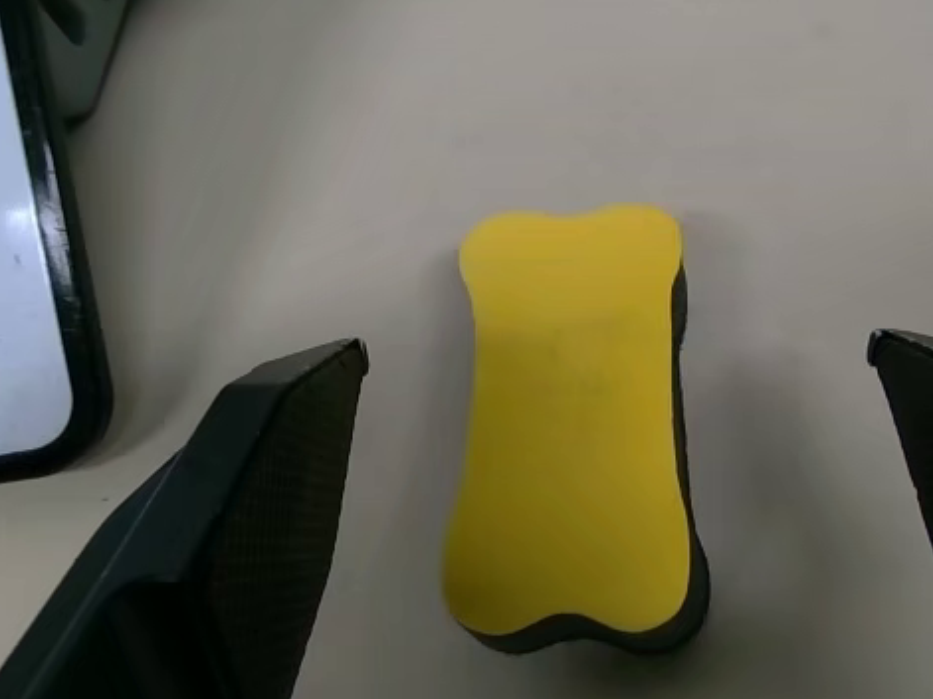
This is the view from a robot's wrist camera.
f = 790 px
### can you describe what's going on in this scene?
a yellow eraser with a dark underside is lying on a plain pale surface, between two dark gripper fingers. at the left edge there's part of a white panel with a rounded black frame, with something dark grey behind it.

### How much jaw opening does the eraser seen at (577, 426) require? Use a full sentence.
The eraser seen at (577, 426) is roughly 0.029 m across.

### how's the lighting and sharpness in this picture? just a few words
rather dim and slightly soft

### Please tell me how long the eraser seen at (577, 426) is. Use a full sentence.
Measured end to end, the eraser seen at (577, 426) is approximately 0.063 m.

### Estimate the distance from the camera to the eraser seen at (577, 426). Use a full sentence.
The depth of the eraser seen at (577, 426) is 0.107 m.

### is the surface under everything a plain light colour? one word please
yes

